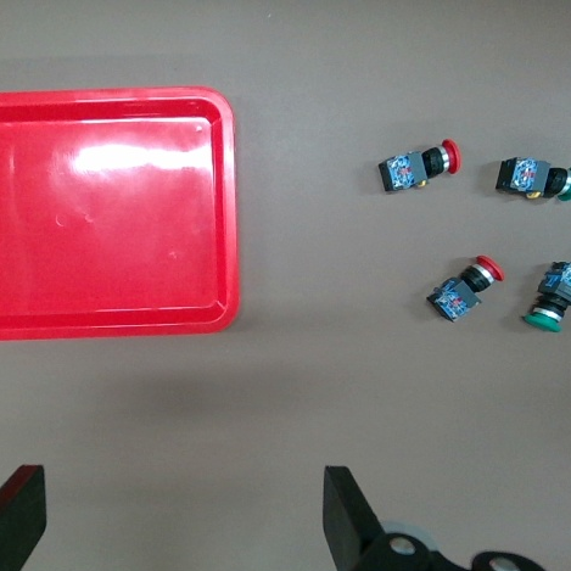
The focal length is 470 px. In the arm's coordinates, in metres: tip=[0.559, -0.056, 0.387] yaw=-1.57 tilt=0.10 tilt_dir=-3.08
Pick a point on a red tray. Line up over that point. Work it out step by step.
Red tray: at (84, 207)
Where the gripper would land: (204, 288)
Offset right in the image ≈ -0.133 m
Offset up in the image ≈ 0.096 m
Image right, in the arm's axes = (cos(yaw), sin(yaw)) = (cos(-1.57), sin(-1.57)) = (0.001, -1.000)
Image up, in the arm's axes = (-sin(yaw), cos(yaw)) = (1.000, 0.001)
Move = offset right × image right + offset up × image up = -0.133 × (0.001, -1.000) + 0.096 × (1.000, 0.001) = (0.096, 0.133) m
Target = tip + move = (0.559, -0.056) + (0.096, 0.133) = (0.655, 0.077) m
Length of the move = √(0.096² + 0.133²) = 0.164 m
Lined up already (within 0.02 m)? 0.164 ≥ 0.02, so no
